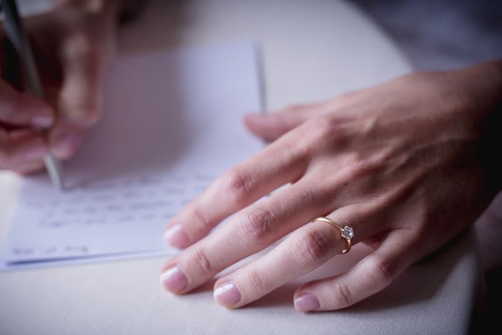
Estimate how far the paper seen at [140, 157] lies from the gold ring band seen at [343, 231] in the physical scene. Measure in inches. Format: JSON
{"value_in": 4.7}
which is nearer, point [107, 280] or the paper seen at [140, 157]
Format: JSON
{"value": "point [107, 280]"}
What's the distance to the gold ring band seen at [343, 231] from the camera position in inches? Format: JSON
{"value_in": 8.4}
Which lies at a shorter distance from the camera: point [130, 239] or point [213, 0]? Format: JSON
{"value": "point [130, 239]"}
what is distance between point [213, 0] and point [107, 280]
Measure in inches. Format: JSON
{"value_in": 8.8}
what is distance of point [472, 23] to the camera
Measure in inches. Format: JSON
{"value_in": 14.2}
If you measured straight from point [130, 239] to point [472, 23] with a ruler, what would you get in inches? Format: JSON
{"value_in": 11.4}
